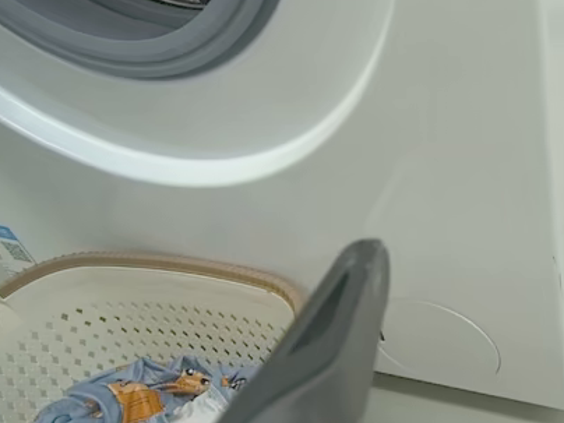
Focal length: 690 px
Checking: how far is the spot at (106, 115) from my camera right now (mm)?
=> about 557mm
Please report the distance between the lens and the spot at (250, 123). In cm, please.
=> about 48.8cm
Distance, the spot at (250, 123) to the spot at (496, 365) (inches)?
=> about 9.8in
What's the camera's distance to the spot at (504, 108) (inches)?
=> about 14.0in
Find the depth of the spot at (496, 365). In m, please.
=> about 0.496m
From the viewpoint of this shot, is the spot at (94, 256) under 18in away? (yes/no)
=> no
